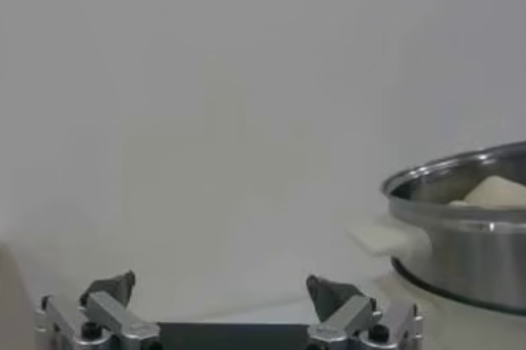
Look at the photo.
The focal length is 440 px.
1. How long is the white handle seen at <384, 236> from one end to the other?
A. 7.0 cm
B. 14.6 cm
A.
